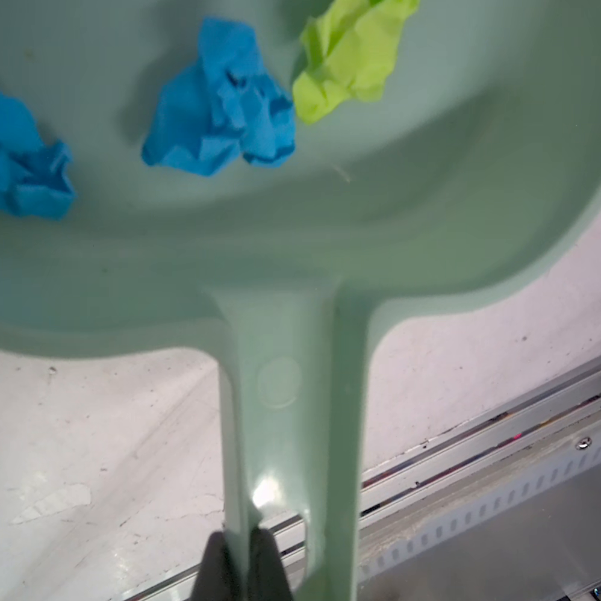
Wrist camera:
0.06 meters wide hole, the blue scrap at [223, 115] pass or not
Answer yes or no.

yes

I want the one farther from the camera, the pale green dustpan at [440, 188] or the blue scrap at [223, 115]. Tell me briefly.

That would be the pale green dustpan.

